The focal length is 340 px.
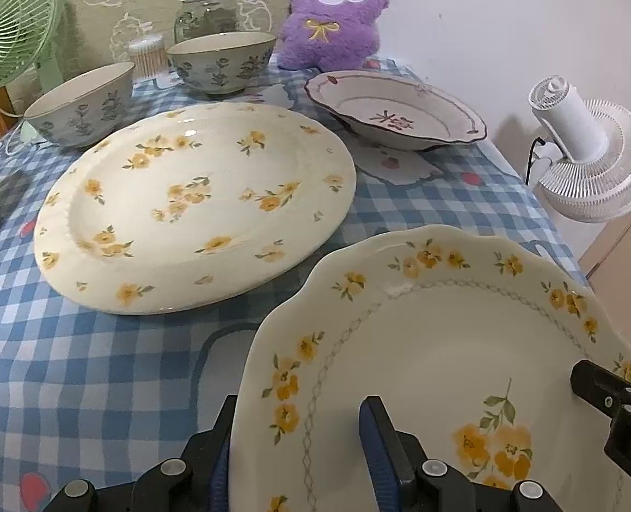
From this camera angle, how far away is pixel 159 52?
0.40 metres

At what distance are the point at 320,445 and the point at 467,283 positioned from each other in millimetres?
110

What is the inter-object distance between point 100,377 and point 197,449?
0.306 ft

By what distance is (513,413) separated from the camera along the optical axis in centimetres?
12.3

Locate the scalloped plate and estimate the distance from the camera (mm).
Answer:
[440, 373], 134 mm

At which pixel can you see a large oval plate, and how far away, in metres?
[195, 204], 0.208 metres

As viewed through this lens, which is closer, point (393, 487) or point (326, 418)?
point (393, 487)

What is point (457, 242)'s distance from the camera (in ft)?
0.53

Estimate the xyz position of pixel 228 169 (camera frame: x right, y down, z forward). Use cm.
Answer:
(-6.2, -6.5, 23.3)

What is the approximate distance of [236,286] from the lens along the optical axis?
5.30 inches

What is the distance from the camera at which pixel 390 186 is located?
0.24 m

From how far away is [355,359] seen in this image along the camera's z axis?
12.8 cm

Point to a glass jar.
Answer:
[205,14]

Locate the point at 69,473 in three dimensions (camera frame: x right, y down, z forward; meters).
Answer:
(-0.114, 0.094, 0.097)

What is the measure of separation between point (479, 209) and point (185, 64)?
0.31 m

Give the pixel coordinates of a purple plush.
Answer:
(331, 14)

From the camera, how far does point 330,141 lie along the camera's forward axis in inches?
8.55

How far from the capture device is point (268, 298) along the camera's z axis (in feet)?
0.56

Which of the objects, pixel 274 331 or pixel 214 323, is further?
pixel 214 323

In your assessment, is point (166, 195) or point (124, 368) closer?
point (124, 368)

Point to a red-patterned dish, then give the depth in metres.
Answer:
[396, 112], 0.333 metres

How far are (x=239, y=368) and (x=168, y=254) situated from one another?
0.08m
